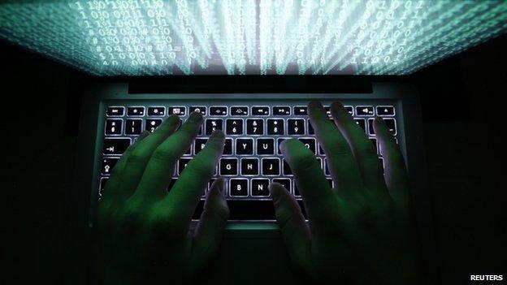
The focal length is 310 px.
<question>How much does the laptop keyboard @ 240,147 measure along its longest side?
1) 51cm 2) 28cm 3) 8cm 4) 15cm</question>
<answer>2</answer>
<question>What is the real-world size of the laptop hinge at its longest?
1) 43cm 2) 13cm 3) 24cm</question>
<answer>3</answer>
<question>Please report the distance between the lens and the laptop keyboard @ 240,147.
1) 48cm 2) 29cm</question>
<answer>2</answer>
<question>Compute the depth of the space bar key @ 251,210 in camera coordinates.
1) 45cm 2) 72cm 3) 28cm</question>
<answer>3</answer>
